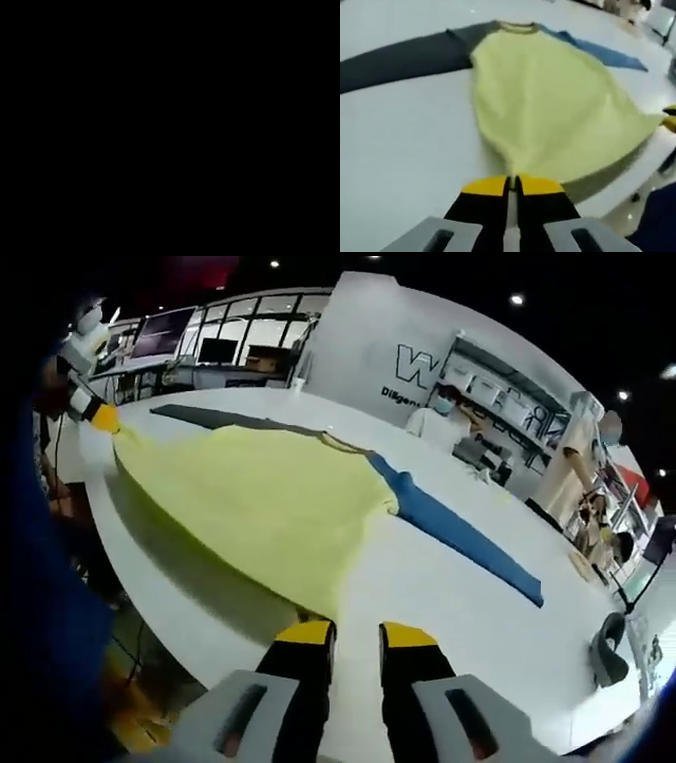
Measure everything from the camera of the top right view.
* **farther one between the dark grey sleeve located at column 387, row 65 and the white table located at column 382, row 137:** The dark grey sleeve
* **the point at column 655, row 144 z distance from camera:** 26.6 cm
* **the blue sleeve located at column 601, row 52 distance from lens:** 48.2 cm
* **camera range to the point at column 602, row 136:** 23.3 cm
